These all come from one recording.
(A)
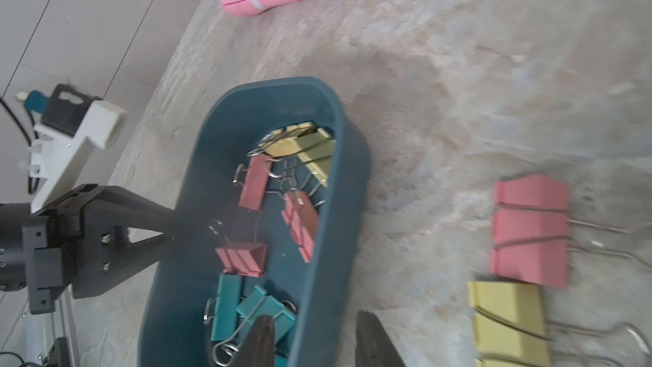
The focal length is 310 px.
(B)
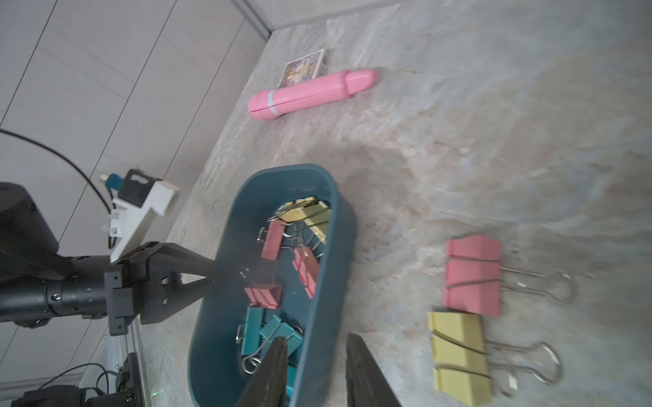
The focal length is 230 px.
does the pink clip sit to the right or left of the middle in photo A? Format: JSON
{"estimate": "right"}

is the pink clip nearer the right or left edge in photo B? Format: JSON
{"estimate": "right"}

